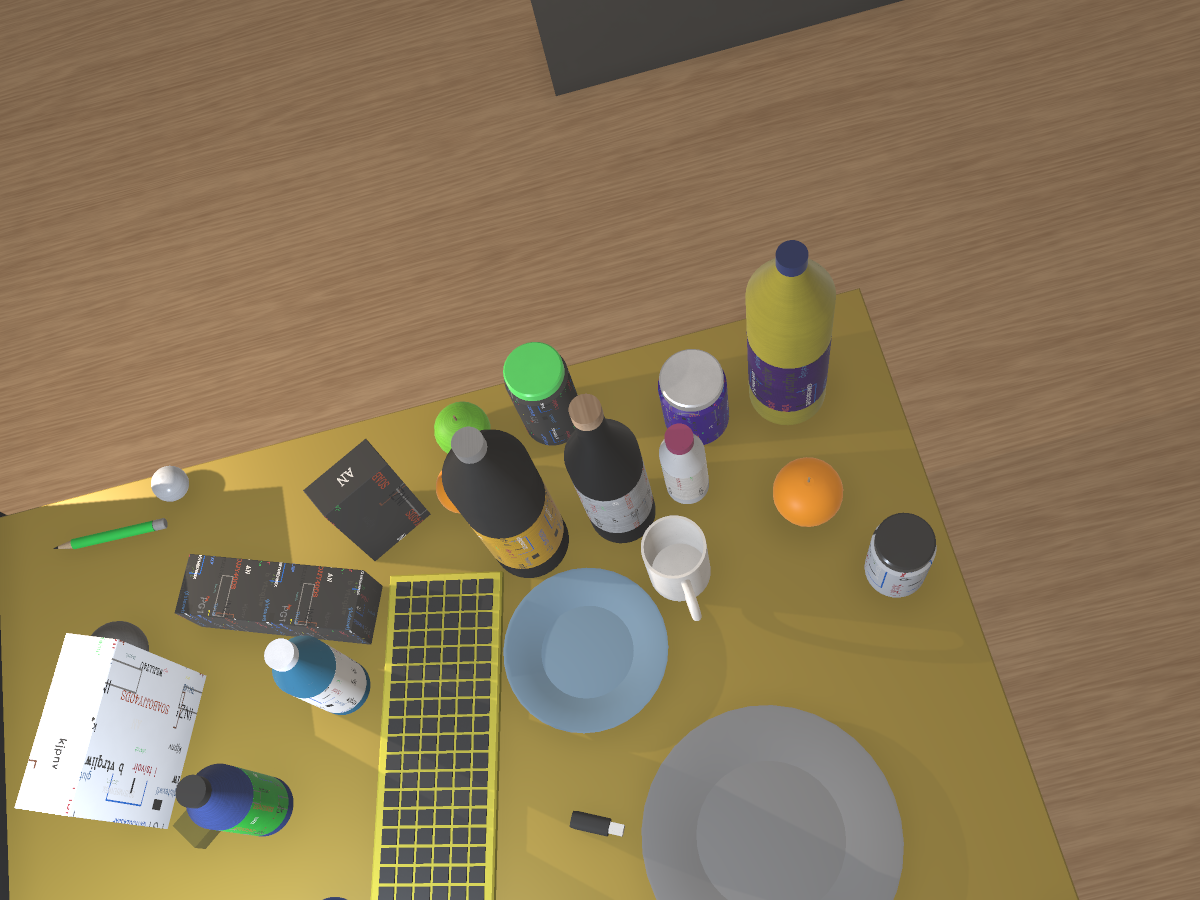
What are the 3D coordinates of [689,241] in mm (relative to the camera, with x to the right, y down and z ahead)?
(165, -385, 2193)

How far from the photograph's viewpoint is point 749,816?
3.989 ft

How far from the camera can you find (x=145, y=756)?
4.054 ft

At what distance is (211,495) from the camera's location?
4.697ft

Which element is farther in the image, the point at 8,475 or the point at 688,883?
the point at 8,475

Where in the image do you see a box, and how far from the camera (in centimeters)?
(112, 734), 117.1 centimeters

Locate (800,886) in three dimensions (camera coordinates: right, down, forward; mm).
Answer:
(200, 436, 1186)

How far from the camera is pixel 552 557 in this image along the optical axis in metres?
1.310

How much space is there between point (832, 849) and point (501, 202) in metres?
1.456

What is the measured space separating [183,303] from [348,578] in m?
1.204

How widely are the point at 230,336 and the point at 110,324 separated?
0.252 m

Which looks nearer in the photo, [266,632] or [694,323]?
[266,632]

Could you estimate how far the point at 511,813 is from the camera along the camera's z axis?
4.108 ft

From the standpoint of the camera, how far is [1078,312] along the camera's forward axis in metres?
2.043

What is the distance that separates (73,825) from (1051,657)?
1392 mm

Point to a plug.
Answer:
(595, 824)

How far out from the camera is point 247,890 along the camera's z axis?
1.259m

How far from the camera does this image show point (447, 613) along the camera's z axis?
1.322 m

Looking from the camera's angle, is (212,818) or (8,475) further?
(8,475)
